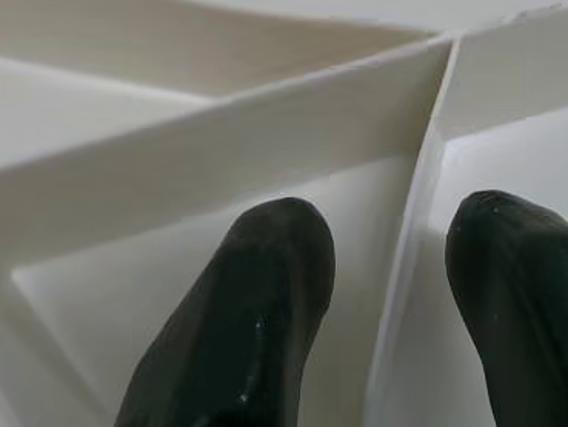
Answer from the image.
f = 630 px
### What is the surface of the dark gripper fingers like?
The dark fingers look smooth and slightly shiny, with a few small bright glints.

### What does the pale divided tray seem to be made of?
Smooth, hard plastic

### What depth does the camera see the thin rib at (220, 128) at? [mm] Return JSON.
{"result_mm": 119}

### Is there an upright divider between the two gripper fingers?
Yes, a thin pale divider runs between the two fingers.

